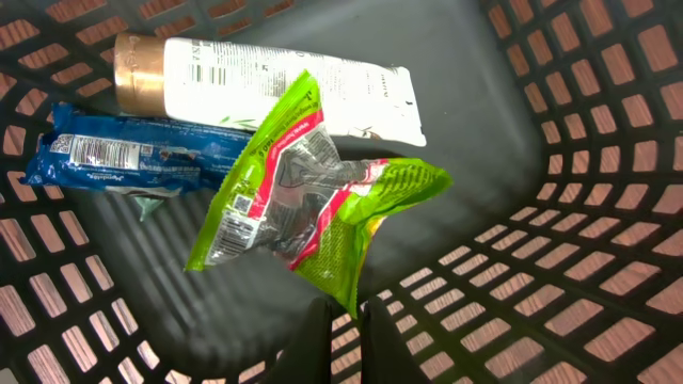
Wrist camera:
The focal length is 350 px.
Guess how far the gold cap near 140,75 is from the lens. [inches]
7.8 inches
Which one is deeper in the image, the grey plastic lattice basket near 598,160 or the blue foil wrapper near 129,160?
The grey plastic lattice basket
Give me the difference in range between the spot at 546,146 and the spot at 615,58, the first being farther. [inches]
3.2 inches
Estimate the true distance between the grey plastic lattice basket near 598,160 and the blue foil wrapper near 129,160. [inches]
12.8 inches
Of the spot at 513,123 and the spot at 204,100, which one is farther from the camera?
The spot at 513,123
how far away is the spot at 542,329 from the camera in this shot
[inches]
6.7 inches
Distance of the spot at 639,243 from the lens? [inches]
7.4 inches
